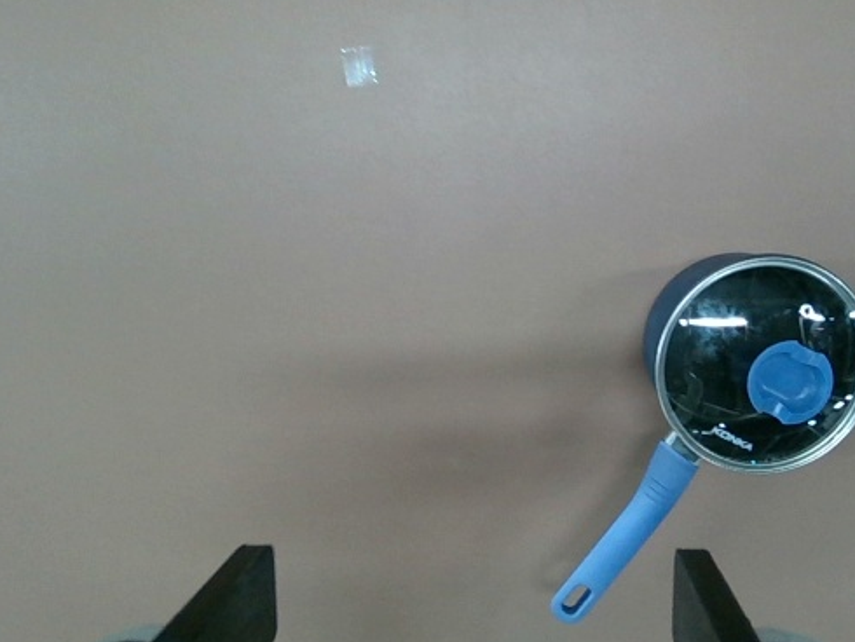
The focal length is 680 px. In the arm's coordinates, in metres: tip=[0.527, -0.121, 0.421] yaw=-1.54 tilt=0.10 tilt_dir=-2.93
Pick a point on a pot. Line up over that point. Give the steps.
Pot: pixel (725, 335)
Going straight down, the gripper lands at: (499, 286)
Gap right in the picture ≈ 0.169 m
Gap up in the picture ≈ -0.028 m
Picture right, in the arm's axes = (cos(yaw), sin(yaw)) = (cos(-1.54), sin(-1.54)) = (0.031, -1.000)
Picture up, in the arm's axes = (-sin(yaw), cos(yaw)) = (1.000, 0.031)
Move = gap right × picture right + gap up × picture up = 0.169 × (0.031, -1.000) + (-0.028) × (1.000, 0.031) = (-0.023, -0.170) m
Target = tip + move = (0.527, -0.121) + (-0.023, -0.170) = (0.504, -0.291) m
Distance to move = √((-0.023)² + (-0.170)²) = 0.172 m
Lined up before the move (within 0.02 m)? 0.172 ≥ 0.02, so no
